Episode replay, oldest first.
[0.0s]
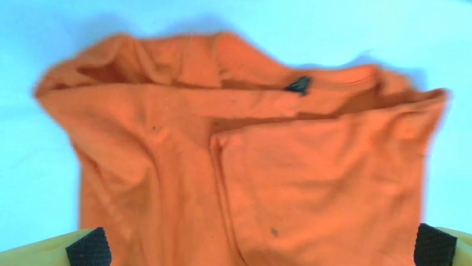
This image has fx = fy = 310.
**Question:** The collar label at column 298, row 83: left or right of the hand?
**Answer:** The answer is right.

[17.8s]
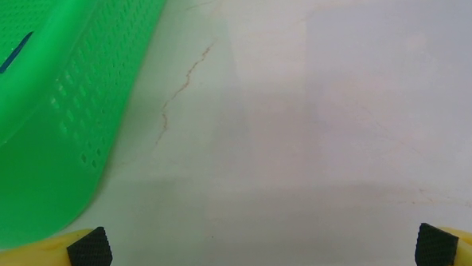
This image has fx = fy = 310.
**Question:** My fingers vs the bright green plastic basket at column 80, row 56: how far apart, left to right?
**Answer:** 8.2 cm to the left to line up with the bright green plastic basket at column 80, row 56.

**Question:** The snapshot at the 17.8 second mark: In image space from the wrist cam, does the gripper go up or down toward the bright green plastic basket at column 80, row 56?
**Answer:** Up, in the image.

